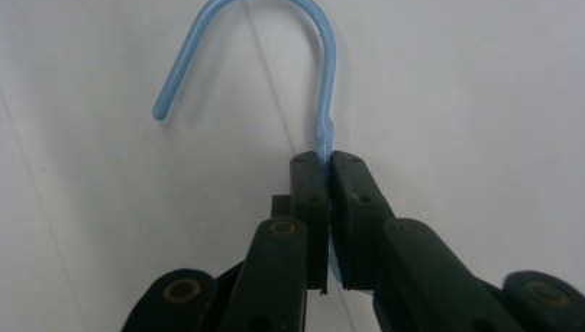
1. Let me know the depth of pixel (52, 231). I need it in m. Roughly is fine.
about 0.11 metres
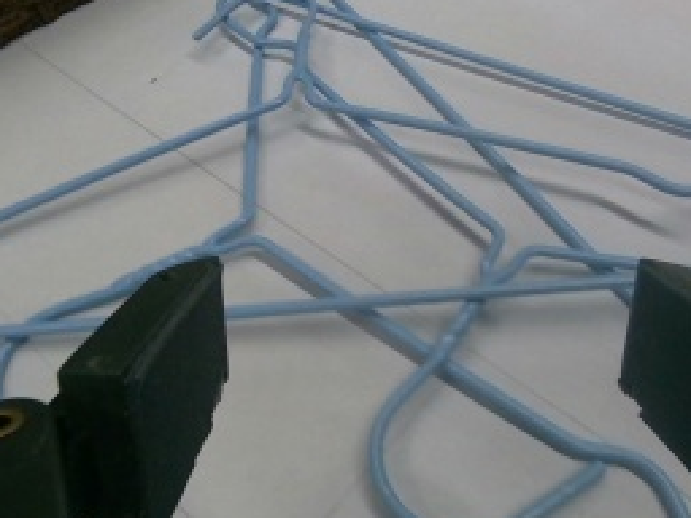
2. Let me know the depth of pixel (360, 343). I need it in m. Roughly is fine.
about 0.19 metres
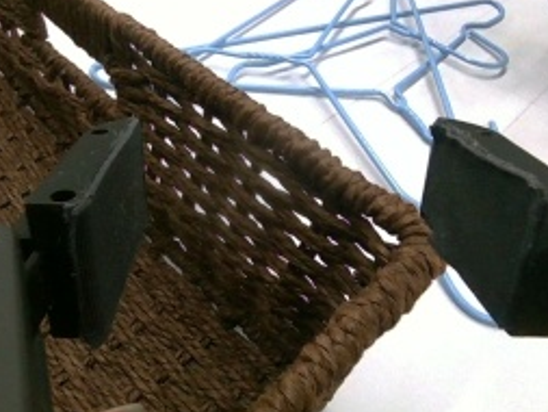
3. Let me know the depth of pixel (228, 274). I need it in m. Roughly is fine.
about 0.20 metres
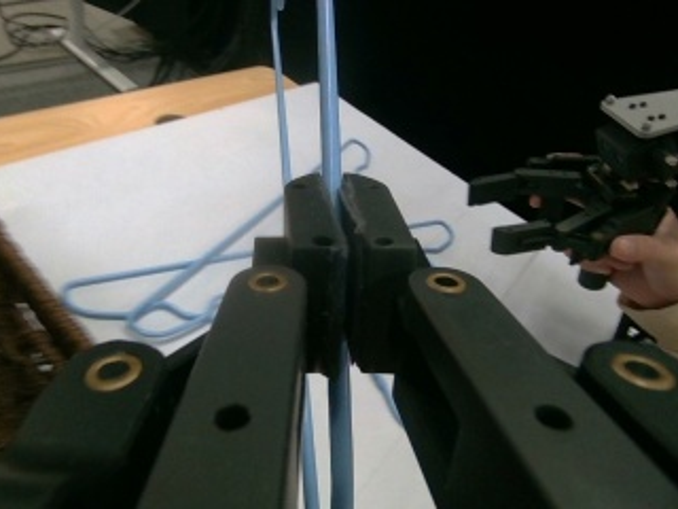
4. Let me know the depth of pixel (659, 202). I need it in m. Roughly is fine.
about 0.35 metres
